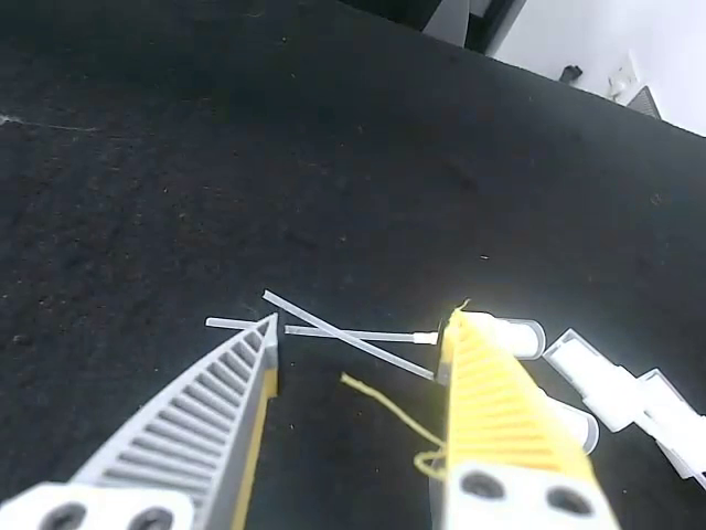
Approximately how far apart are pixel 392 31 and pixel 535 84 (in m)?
0.111

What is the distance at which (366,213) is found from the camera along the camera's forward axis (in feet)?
0.810

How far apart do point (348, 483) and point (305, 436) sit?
0.85 inches

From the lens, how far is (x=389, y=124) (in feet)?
0.972

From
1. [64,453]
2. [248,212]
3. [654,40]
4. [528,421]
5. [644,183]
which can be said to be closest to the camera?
[528,421]

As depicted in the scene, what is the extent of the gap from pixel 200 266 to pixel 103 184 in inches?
2.28

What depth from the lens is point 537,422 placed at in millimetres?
93

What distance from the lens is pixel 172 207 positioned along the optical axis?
0.222 meters

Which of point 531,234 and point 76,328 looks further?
point 531,234

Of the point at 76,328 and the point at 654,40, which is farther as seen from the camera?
the point at 654,40

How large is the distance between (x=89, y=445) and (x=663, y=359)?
24.7cm

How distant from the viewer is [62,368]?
17.0 centimetres

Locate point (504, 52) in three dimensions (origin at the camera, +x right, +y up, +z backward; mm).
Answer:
(481, 607, -1488)

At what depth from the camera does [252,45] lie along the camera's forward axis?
30.7 centimetres

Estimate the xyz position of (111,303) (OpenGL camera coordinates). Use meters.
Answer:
(-0.086, -0.017, -0.188)

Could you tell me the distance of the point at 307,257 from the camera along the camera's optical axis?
0.222 metres

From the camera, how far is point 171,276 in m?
0.201

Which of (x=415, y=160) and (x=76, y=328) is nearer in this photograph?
(x=76, y=328)

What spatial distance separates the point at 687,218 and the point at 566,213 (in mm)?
95

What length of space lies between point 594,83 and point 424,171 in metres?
1.415

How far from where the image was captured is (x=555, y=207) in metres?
0.289

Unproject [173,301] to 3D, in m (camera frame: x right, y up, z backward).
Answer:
(-0.065, -0.017, -0.194)

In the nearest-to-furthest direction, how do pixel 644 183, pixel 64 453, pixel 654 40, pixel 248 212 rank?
pixel 64 453, pixel 248 212, pixel 644 183, pixel 654 40
